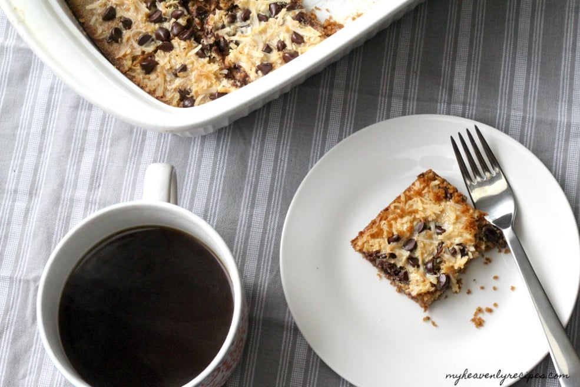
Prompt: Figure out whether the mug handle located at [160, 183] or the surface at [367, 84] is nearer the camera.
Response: The mug handle located at [160, 183].

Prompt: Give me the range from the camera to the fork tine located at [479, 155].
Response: 597 millimeters.

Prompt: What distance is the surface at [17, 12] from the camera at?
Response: 564 millimeters.

